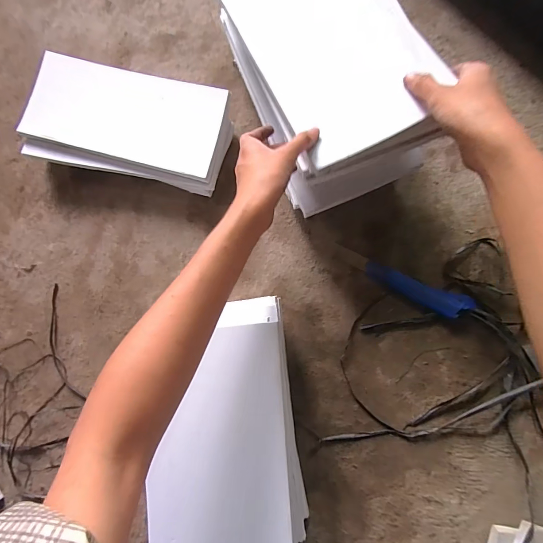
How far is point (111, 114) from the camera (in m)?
0.453
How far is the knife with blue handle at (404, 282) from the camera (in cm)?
43.6
